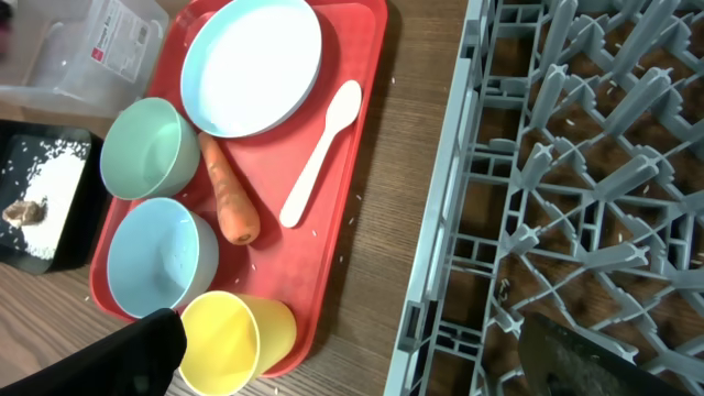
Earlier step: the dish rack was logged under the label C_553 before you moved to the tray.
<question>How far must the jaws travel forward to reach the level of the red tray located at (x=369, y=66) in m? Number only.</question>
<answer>0.31</answer>
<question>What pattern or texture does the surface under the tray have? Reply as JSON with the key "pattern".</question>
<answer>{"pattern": "wood grain"}</answer>
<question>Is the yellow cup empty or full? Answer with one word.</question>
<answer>Empty</answer>
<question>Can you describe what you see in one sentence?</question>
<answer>A red tray holding a carrot, a white spoon, a plate and several colourful cups or bowls sits on a wooden surface beside a grey dish rack, with a black container of white grains and a clear plastic box on the left.</answer>
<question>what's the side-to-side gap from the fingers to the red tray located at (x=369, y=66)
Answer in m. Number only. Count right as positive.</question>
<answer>0.02</answer>
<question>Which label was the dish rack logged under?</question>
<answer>The dish rack was logged under C_553.</answer>
